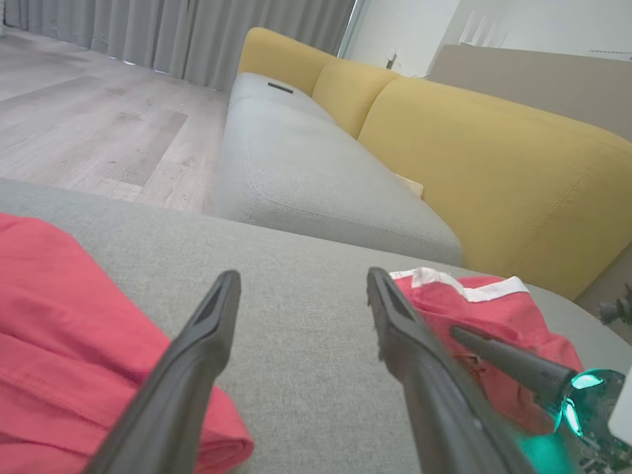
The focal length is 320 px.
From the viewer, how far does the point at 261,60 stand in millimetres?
2572

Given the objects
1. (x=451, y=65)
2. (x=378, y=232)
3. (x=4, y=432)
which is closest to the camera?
(x=4, y=432)

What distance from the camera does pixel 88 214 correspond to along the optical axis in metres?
0.31

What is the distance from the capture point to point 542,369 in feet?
0.70

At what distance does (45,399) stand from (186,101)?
2.77 metres

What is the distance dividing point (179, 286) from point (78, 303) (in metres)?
0.08

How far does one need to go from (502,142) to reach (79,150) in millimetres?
1425

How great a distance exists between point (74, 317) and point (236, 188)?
539 mm

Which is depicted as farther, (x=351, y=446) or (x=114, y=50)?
(x=114, y=50)

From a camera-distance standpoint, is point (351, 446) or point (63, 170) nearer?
point (351, 446)

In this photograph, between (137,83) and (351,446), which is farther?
(137,83)

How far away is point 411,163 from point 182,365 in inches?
47.04

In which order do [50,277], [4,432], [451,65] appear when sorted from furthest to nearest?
[451,65], [50,277], [4,432]

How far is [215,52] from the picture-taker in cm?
320.2

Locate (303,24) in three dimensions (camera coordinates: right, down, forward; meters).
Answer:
(-0.129, -2.119, 3.256)

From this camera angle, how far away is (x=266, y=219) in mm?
601

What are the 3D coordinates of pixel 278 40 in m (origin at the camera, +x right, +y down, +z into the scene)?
(-0.290, -1.533, 2.539)

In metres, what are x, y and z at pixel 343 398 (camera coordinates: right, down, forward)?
(0.019, 0.113, 0.221)

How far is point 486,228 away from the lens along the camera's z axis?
0.81 meters

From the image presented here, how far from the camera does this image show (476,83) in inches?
56.62

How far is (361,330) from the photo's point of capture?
0.945 feet

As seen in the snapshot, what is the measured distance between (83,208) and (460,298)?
389mm

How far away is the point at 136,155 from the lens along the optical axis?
1322mm
